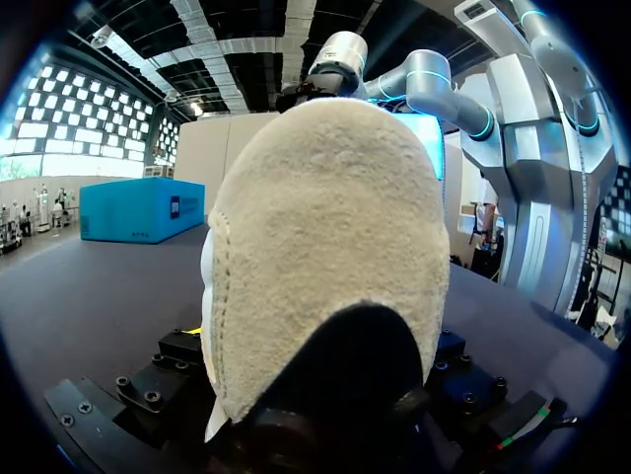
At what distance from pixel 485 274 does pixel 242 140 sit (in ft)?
10.694

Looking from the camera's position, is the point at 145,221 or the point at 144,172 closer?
the point at 145,221

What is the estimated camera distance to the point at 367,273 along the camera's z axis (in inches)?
1.64

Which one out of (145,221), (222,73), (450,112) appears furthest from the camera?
(222,73)

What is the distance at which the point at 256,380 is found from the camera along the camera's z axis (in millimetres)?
38

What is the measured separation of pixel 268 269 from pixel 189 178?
2.802 meters

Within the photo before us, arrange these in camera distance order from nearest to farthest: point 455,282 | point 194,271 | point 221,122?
1. point 194,271
2. point 455,282
3. point 221,122

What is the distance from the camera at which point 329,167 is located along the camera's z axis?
4.2cm

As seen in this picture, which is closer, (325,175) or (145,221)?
(325,175)

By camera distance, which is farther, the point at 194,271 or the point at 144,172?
the point at 144,172

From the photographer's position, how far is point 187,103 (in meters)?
4.051

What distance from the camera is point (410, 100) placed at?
0.394 m

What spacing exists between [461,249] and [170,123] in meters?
7.410

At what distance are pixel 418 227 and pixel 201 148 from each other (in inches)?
109.46

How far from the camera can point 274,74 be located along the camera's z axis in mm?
3667

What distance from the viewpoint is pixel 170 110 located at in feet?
13.165

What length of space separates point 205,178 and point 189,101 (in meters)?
4.153

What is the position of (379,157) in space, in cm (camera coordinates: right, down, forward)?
(1.4, -1.8, 4.1)

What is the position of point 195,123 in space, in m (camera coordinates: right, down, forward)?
(-1.517, -1.518, 2.056)

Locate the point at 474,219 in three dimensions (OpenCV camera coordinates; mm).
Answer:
(2228, -307, 2242)

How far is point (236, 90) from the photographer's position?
139.29 inches

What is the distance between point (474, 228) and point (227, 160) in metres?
3.322

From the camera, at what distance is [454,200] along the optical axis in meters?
2.471
